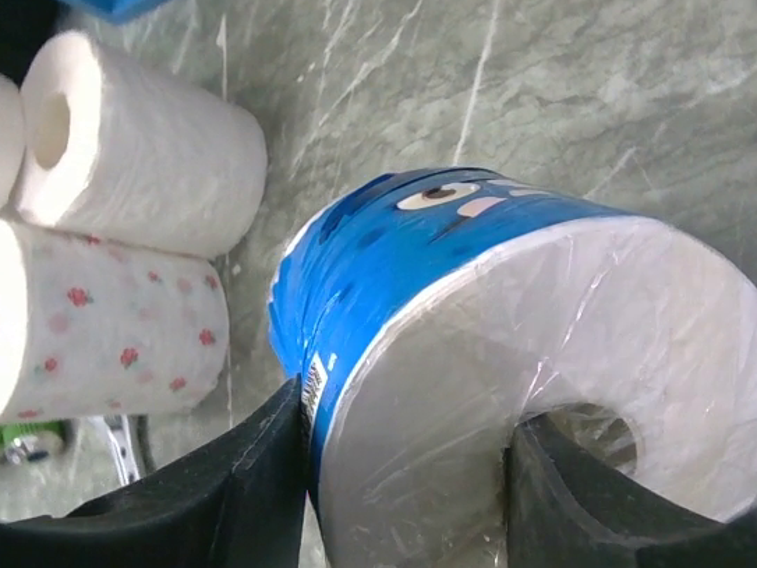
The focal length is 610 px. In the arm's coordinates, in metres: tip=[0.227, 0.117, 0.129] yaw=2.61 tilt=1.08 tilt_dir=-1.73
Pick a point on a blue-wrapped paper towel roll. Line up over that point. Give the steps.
Blue-wrapped paper towel roll: pixel (485, 302)
Going straight down, the gripper lands at: (592, 388)
Offset right in the image ≈ 0.037 m (measured in the arm's xy plane; from this camera angle, the point appears left of the landing spot)
Offset up in the image ≈ 0.018 m
Image right, in the arm's axes = (cos(yaw), sin(yaw)) = (cos(2.61), sin(2.61)) = (-0.862, 0.507)
Image up, in the arm's axes = (-sin(yaw), cos(yaw)) = (-0.507, -0.862)
Move = offset right * image right + offset up * image up = 0.037 * (-0.862, 0.507) + 0.018 * (-0.507, -0.862) = (-0.041, 0.003) m
Goal = tip + move = (0.227, 0.117) + (-0.041, 0.003) = (0.186, 0.120) m
Length of the move = sqrt((-0.041)^2 + 0.003^2) = 0.041 m
Already lined up (within 0.02 m)? 0.041 >= 0.02, so no
